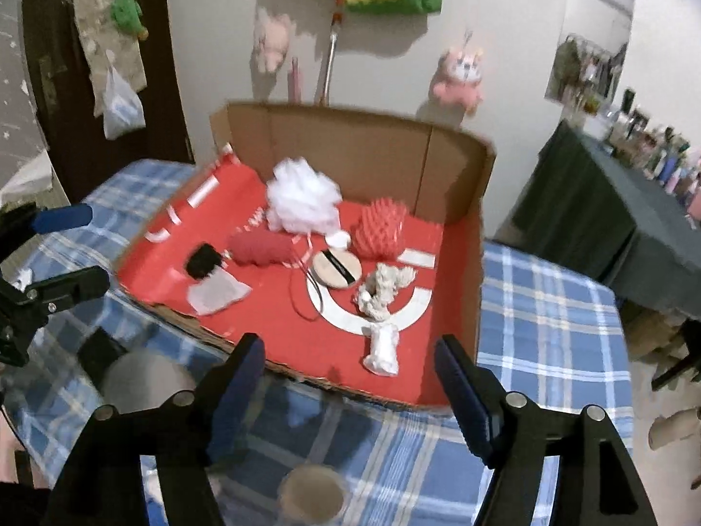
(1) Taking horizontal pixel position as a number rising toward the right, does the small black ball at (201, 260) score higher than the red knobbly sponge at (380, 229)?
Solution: No.
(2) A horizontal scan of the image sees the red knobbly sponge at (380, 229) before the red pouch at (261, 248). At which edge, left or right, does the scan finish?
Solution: Left.
